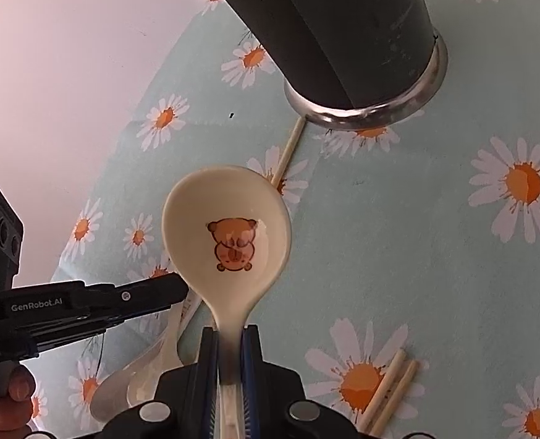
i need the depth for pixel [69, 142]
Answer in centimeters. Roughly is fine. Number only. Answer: 132
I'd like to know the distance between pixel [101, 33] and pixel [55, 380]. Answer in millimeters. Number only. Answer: 1424
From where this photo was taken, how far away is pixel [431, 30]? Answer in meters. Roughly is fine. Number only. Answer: 0.20
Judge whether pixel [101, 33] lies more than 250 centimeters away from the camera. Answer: no
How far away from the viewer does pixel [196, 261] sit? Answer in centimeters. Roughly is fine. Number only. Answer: 12
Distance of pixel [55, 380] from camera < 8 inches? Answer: no
